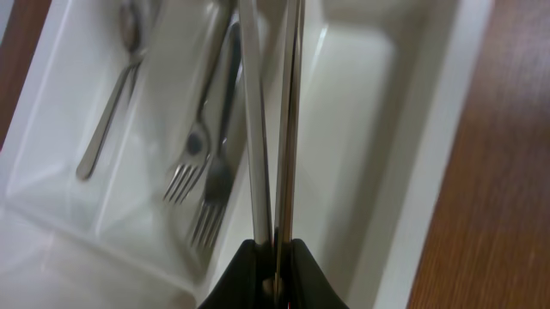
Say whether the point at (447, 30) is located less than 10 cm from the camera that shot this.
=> no
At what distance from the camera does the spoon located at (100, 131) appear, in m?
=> Maybe 0.272 m.
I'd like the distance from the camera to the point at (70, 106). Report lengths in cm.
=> It's roughly 25.7 cm from the lens.
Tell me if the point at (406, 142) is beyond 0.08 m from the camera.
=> yes
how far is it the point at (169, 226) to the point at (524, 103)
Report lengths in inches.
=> Looks like 11.0 in.
